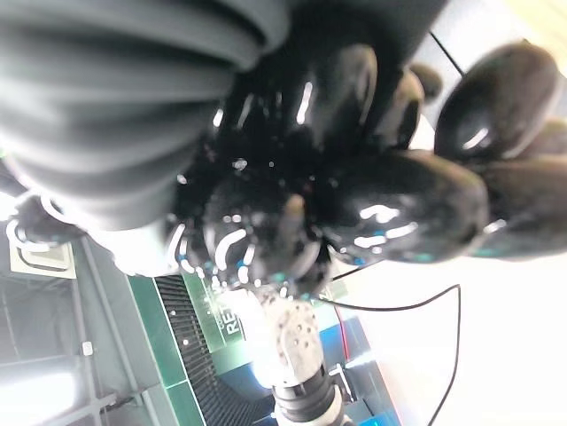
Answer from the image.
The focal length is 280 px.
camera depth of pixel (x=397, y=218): 2.4 inches
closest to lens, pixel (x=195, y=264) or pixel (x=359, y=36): Pixel (x=359, y=36)
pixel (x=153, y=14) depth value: 1.6 inches
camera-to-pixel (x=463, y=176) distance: 2.4 inches
